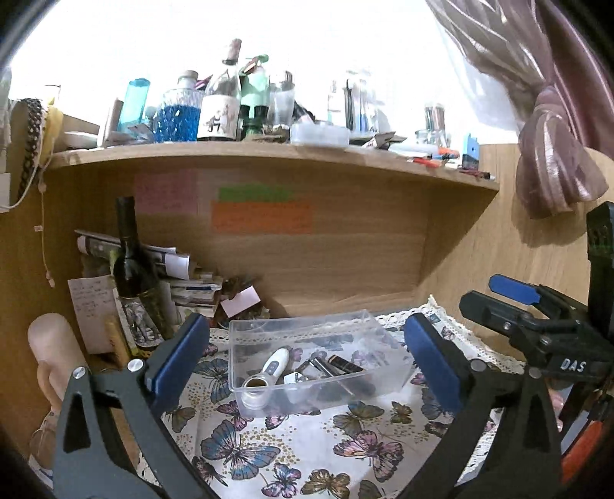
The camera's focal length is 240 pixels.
Along the camera's viewing axis, the surface at (x=423, y=178) is 345 mm out.
Of the surface at (x=475, y=93) and the surface at (x=201, y=426), the one with the larger depth is the surface at (x=475, y=93).
From where the picture was taken, the surface at (x=395, y=235) is about 561 mm away.
In this photo, of the surface at (x=442, y=162) and the surface at (x=327, y=317), the one closer to the camera is the surface at (x=442, y=162).
In this image, the depth of the surface at (x=283, y=319) is roughly 402 mm.
The real-world distance between the surface at (x=442, y=162) and the surface at (x=283, y=319) is approximately 373 mm.
